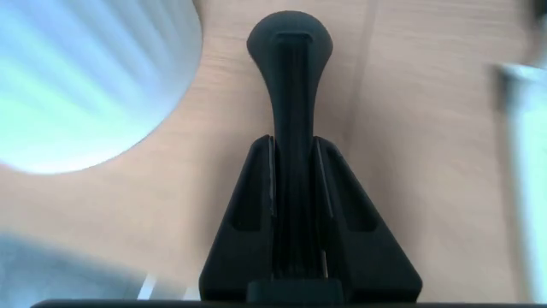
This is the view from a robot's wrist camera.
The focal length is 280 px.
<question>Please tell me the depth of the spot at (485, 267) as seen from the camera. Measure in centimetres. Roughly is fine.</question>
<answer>14cm</answer>
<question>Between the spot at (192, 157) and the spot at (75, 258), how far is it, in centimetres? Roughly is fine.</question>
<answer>9cm</answer>
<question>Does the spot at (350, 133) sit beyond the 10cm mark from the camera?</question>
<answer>yep</answer>
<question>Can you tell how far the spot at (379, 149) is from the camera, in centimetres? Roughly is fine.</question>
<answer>18cm</answer>
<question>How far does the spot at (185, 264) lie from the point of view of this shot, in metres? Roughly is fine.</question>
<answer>0.15m</answer>
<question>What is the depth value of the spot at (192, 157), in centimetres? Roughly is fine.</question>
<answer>18cm</answer>
